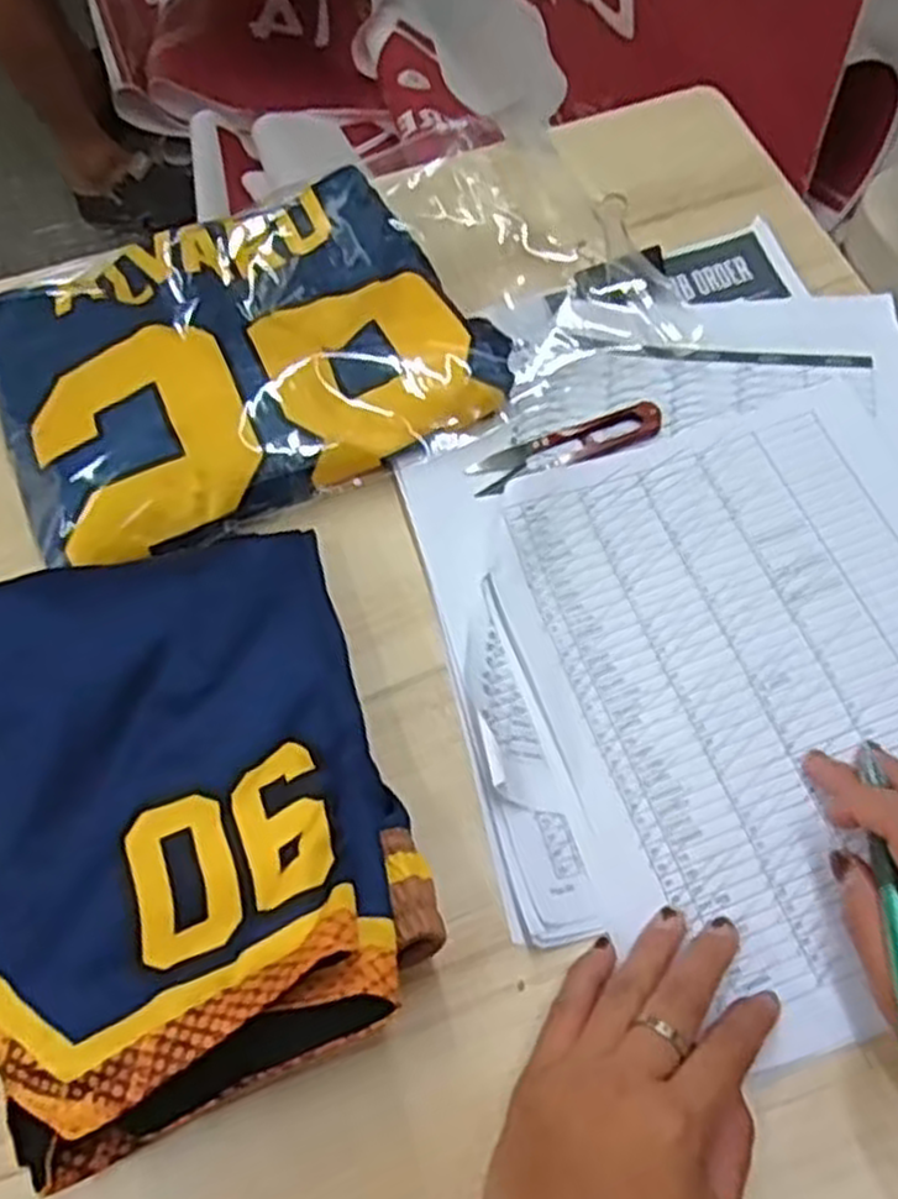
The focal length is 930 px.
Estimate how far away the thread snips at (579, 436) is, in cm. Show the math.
Opposite edges: (475, 473), (659, 409)
Actual size ~ 10.1 cm
Size in pixels = sqrt((659 - 475)**2 + (473 - 409)**2) = 195 px
Depth = focal length * actual size / size in pixels = 930 * 10.1 / 195 = 48.2 cm
